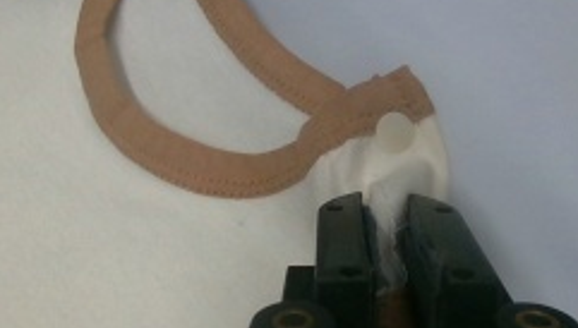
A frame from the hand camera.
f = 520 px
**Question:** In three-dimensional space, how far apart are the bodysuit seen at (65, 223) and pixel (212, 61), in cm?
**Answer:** 7.2 centimeters

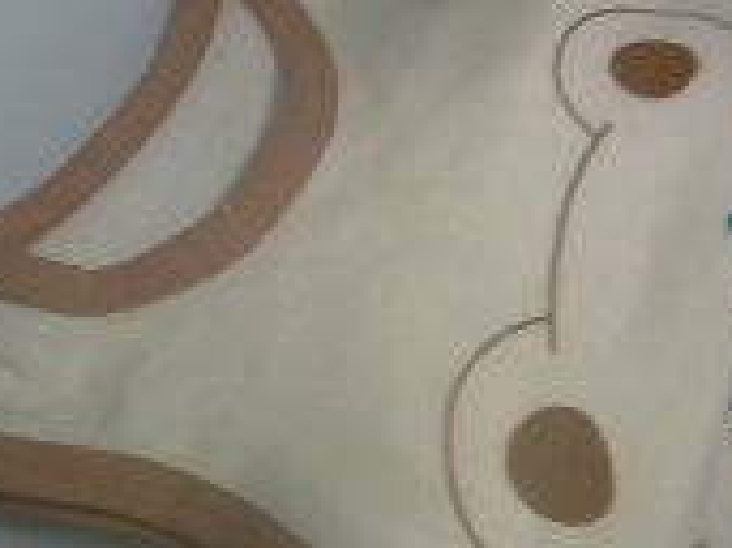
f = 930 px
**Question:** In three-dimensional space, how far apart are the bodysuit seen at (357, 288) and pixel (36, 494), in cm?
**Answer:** 8.2 centimeters

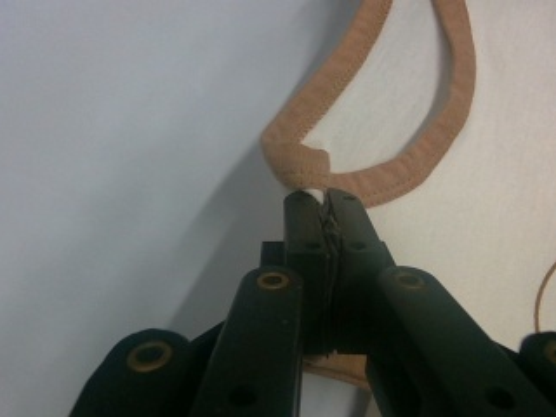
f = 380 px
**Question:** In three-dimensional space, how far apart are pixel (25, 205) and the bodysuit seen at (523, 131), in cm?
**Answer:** 21.0 centimeters

